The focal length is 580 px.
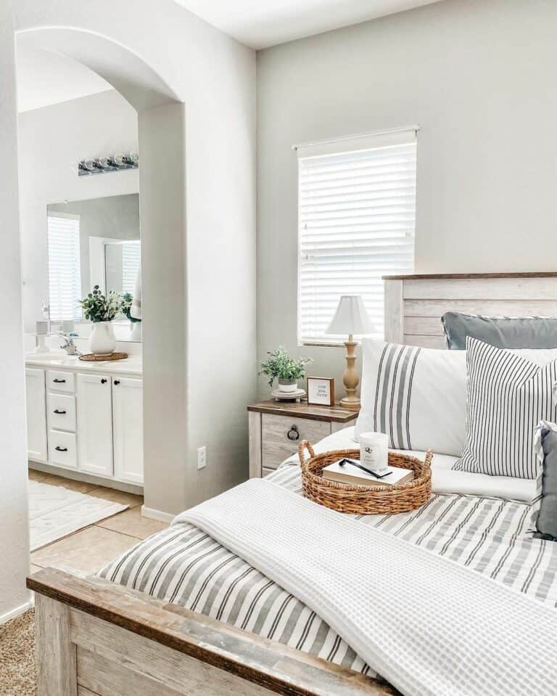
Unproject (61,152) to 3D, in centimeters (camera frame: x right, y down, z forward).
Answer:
(-168, -151, 446)

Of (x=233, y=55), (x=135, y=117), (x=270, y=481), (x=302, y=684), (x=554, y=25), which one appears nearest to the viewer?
(x=302, y=684)

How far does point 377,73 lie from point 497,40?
24.4 inches

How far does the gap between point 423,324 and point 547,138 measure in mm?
1029

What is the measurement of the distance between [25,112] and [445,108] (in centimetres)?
338

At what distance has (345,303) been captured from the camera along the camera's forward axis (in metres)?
2.95

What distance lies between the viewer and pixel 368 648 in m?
0.96

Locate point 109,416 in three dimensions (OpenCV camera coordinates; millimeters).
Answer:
(-1039, 423, 3543)

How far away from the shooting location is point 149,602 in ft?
3.90

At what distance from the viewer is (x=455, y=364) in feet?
6.97

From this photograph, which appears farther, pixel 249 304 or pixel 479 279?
pixel 249 304

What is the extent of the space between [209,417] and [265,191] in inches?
55.8

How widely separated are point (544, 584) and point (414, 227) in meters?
2.24

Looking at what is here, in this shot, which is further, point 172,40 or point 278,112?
point 278,112

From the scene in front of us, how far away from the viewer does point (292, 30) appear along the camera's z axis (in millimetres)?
3242

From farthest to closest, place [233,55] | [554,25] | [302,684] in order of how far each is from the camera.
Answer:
1. [233,55]
2. [554,25]
3. [302,684]

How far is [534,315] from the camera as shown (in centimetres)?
266

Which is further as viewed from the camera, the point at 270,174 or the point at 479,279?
the point at 270,174

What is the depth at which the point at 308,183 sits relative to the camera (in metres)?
3.40

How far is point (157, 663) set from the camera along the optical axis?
1.10 metres

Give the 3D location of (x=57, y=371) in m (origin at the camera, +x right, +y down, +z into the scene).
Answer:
(-1.44, 0.16, 3.77)

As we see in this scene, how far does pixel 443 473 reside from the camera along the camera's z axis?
184 cm

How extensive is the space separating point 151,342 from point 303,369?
0.86 m
